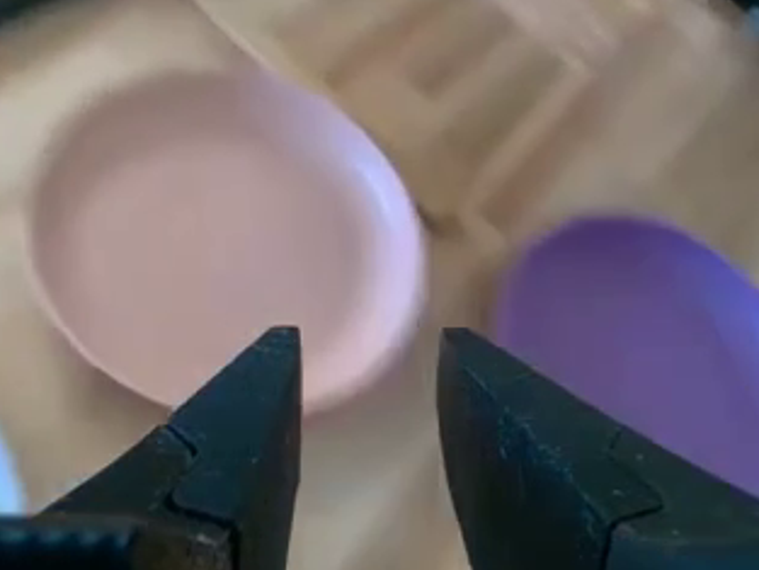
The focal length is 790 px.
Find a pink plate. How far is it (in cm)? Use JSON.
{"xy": [224, 224], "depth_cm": 41.3}
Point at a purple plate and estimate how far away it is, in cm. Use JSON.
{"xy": [629, 316], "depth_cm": 45.2}
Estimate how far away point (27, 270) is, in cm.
36.7
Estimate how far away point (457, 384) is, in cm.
9.5
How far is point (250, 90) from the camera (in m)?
0.44
